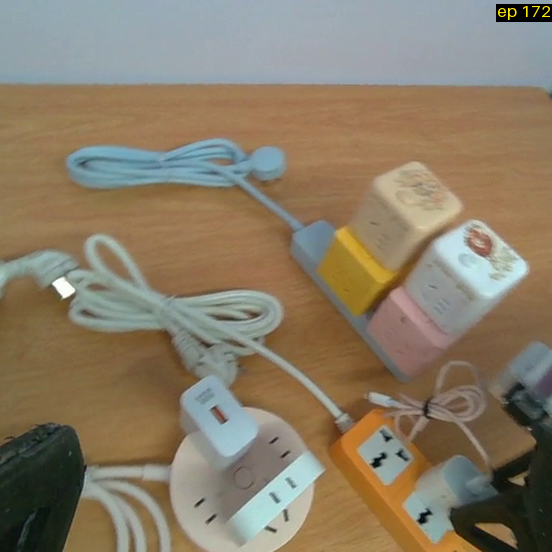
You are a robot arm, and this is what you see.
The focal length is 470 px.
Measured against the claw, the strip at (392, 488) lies right.
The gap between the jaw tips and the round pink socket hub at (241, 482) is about 25.5 centimeters.
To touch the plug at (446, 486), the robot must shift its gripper 9.8 centimeters to the right, 19.0 centimeters down and 15.9 centimeters forward.
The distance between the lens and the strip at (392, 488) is 34.3 centimeters.
